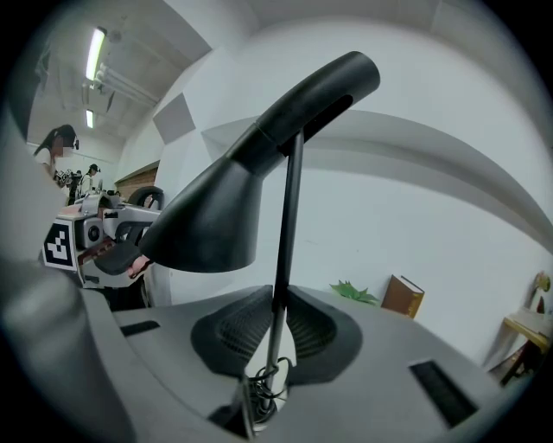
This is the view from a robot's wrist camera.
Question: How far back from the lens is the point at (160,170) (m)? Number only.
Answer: 0.606

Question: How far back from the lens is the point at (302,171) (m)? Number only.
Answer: 0.503

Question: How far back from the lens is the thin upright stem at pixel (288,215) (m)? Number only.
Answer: 0.102

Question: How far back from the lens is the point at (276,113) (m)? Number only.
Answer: 0.078

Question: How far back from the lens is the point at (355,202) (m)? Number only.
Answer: 0.429

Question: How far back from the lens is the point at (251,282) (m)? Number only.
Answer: 0.550

